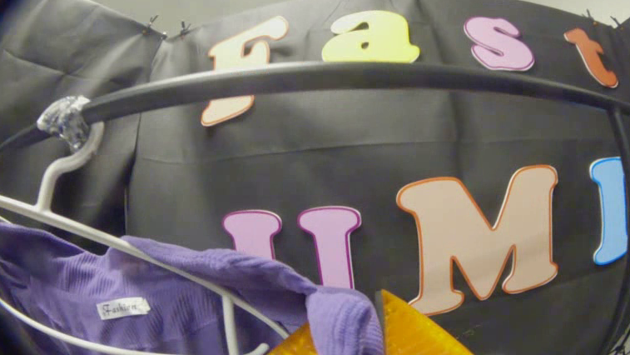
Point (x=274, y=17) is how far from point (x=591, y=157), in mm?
984 mm
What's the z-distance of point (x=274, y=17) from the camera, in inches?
27.0 in
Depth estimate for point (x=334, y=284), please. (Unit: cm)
46.5 cm
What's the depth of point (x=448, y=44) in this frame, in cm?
53.3 cm
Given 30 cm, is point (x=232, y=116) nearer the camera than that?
no
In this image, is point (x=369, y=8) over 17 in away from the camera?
yes
